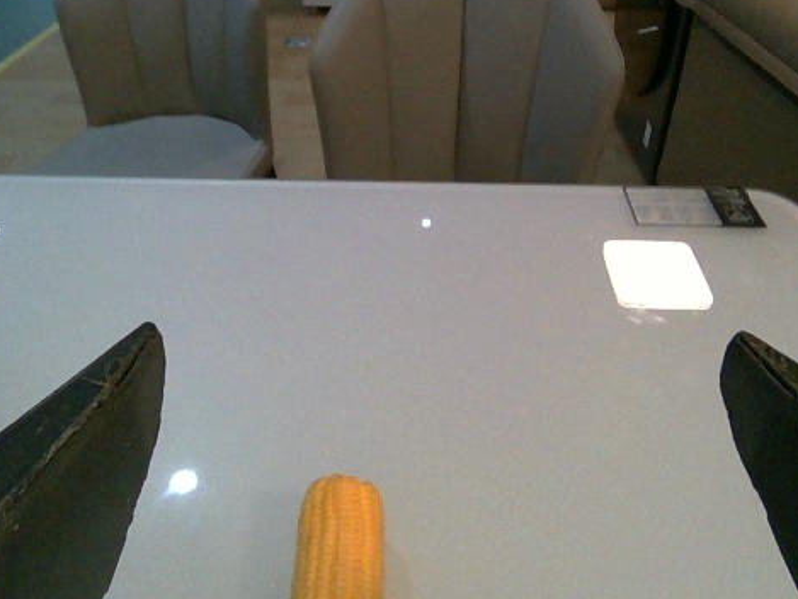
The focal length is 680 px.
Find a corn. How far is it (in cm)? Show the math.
Pixel: (339, 550)
Edge pixels: (298, 537), (381, 537)
Apparent span = 381 - 298 = 83 px
Actual span ≈ 4.5 cm
Distance from the camera = focal length · actual span / apparent span = 680 · 4.5 / 83 = 36.9 cm
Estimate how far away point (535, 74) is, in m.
1.04
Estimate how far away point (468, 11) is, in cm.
104.2
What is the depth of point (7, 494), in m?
0.07
